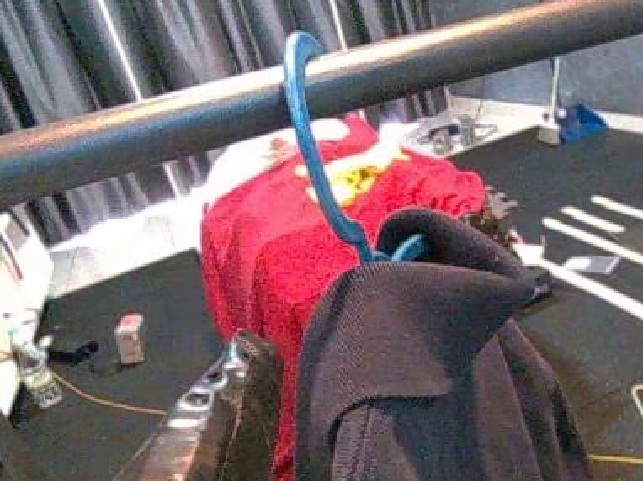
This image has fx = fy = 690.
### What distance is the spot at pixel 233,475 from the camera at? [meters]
0.079 m

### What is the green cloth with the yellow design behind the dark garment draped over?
The cloth with the yellow design is red, not green, and what lies beneath it can't be seen clearly.

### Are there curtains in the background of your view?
Yes, dark curtains.

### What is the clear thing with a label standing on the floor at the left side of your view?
A plastic bottle.

